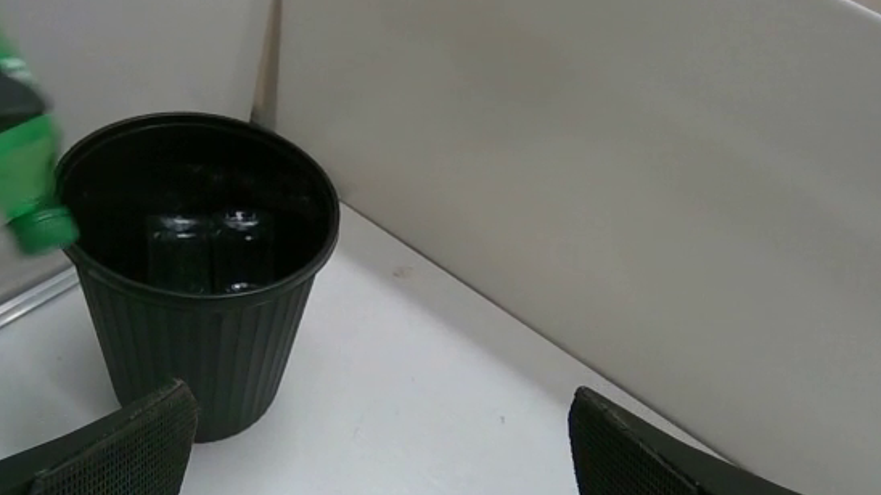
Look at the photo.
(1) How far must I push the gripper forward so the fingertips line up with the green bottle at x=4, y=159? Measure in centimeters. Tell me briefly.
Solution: About 12.9 centimeters, forward only.
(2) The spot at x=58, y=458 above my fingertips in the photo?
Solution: No.
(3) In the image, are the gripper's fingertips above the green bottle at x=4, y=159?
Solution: No.
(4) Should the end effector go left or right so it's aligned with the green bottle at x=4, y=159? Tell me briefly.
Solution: Should be left.
